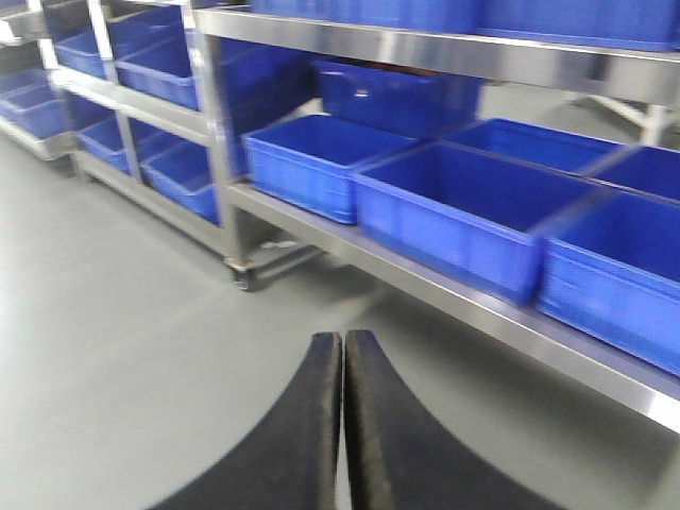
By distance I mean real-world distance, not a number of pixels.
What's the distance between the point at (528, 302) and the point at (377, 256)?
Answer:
0.34 m.
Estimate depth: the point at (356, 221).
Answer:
1.39 m.
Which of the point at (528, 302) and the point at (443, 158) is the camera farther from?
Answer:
The point at (443, 158).
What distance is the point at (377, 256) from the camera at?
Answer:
1.22 m.
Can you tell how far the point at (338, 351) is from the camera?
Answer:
0.10 m.
